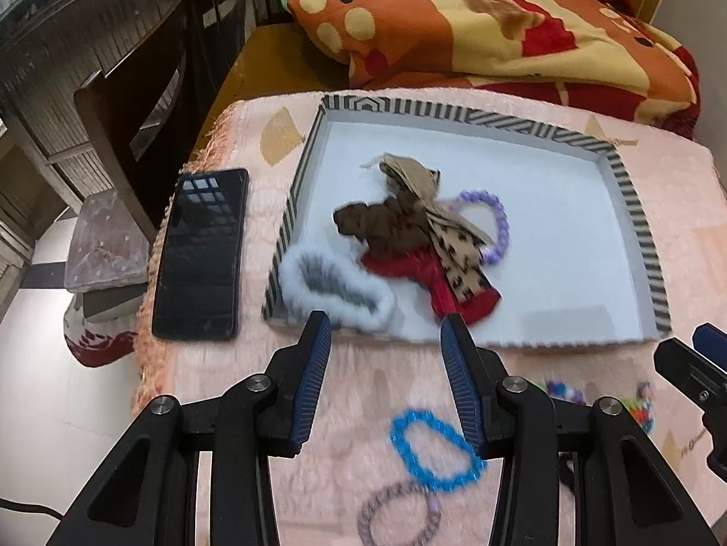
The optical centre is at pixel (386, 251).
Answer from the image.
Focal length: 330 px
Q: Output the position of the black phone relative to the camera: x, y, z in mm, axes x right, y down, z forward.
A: -149, 20, 236
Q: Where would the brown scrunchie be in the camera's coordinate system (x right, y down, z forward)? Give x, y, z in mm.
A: 8, -11, 229
